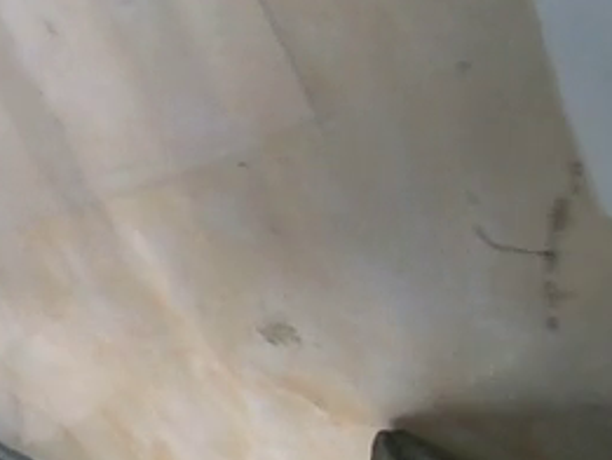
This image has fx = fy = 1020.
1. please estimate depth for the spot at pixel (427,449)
0.138 metres
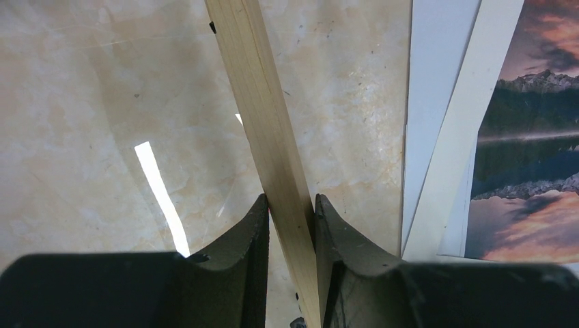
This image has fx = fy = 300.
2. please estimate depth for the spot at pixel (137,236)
0.287 metres
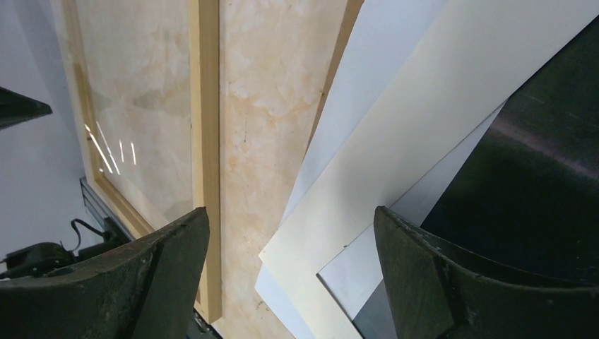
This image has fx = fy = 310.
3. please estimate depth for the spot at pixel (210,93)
0.229 metres
